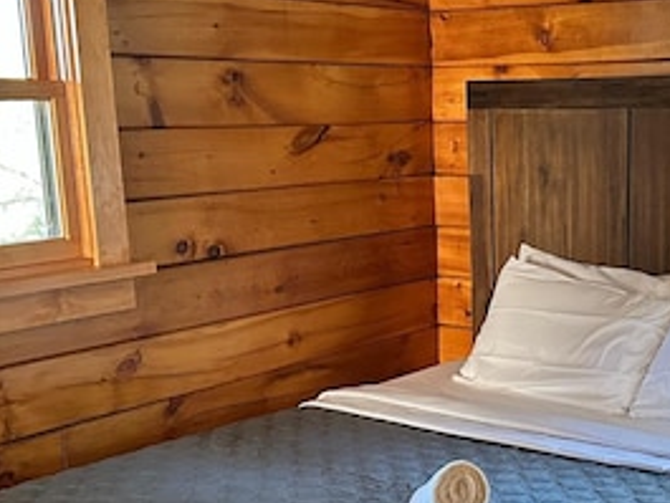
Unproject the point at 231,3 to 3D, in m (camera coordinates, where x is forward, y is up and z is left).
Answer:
(3.33, 0.68, 0.27)

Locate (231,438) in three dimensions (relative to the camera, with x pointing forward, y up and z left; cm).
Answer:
(278, -45, 25)

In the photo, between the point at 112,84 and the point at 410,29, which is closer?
the point at 112,84

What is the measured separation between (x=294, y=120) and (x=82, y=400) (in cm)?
107

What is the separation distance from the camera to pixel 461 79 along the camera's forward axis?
389cm

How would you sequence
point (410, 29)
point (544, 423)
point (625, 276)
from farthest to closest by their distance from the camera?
1. point (410, 29)
2. point (625, 276)
3. point (544, 423)

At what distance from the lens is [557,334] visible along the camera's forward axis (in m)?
3.05

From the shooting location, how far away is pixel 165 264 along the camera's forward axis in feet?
10.5

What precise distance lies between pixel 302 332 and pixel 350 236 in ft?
1.18

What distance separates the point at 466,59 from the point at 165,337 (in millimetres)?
1419

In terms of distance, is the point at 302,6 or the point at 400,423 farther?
the point at 302,6

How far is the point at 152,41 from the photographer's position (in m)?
3.14

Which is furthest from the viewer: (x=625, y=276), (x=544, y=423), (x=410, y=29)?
(x=410, y=29)

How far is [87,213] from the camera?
301cm

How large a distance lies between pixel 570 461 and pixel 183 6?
1.62 meters

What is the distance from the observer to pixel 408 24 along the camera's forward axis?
12.7 feet

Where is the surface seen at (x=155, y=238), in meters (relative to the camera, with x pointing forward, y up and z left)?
(3.16, 0.03, 0.47)

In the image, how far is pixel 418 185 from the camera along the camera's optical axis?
156 inches

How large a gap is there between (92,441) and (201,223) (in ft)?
2.18

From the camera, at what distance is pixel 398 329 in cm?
391

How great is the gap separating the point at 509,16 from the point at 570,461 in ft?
5.74

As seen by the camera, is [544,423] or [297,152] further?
[297,152]

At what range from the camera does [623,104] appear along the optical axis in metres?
3.30
